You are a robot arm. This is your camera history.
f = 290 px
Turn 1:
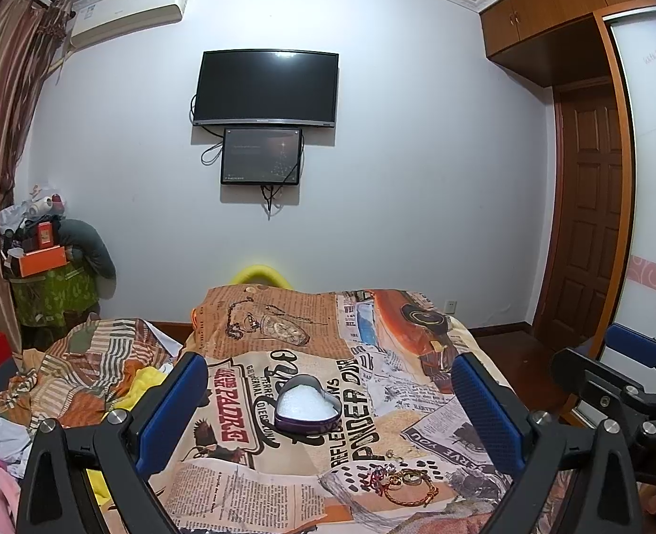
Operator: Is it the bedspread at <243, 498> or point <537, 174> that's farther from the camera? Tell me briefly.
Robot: Point <537, 174> is deeper.
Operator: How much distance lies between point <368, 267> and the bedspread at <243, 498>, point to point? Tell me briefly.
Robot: Somewhere around 1.5 m.
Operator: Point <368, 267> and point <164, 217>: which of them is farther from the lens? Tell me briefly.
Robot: It would be point <368, 267>.
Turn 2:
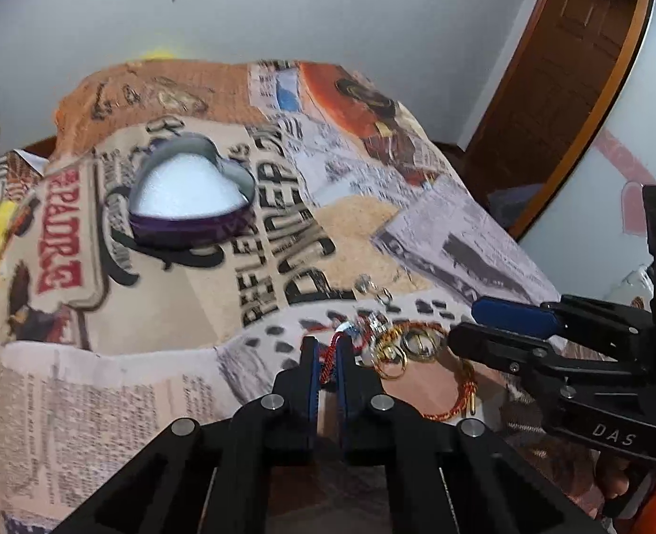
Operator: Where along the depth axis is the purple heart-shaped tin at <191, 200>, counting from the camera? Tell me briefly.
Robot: 0.2 m or so.
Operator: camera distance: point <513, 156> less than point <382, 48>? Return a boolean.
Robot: False
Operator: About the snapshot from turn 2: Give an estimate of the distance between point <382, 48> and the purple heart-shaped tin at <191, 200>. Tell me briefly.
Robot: Around 1.6 m.
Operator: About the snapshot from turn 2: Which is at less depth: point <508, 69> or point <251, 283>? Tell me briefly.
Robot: That's point <251, 283>.
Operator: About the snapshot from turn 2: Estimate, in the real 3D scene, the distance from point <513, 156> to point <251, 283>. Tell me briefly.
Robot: It's about 2.1 m.
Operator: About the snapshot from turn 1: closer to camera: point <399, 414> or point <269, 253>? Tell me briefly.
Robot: Point <399, 414> is nearer.
